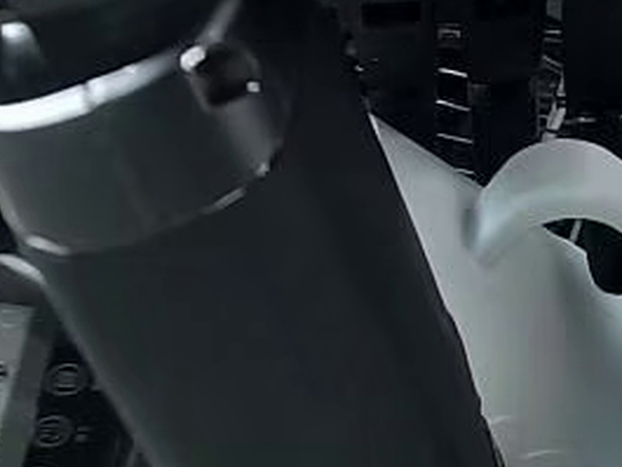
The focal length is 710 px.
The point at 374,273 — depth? about 6.5 cm
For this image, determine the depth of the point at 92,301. about 6.4 cm
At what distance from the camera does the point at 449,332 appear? about 7.4 cm
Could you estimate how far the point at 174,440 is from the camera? about 7.2 cm
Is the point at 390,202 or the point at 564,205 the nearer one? the point at 390,202
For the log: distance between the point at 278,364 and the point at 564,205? about 5.7 cm
